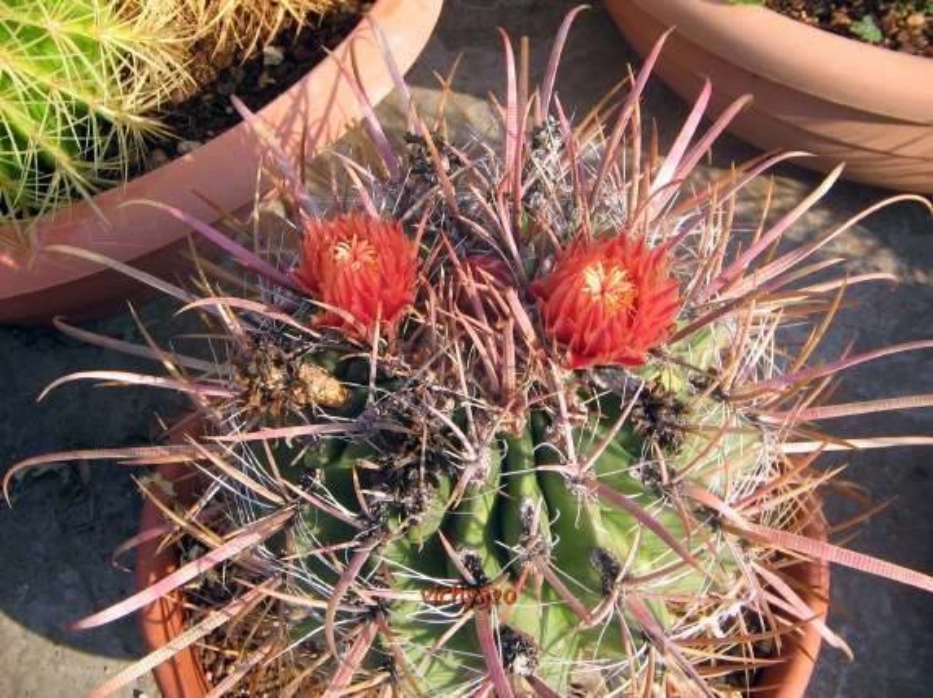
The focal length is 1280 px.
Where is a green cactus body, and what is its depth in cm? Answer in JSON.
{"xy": [523, 524], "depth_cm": 43.3}
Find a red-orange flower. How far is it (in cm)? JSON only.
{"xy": [609, 300], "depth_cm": 41.6}
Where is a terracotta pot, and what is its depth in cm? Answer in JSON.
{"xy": [196, 684], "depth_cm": 54.1}
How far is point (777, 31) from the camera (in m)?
0.66
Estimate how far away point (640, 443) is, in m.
0.45
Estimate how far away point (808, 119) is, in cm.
69.8
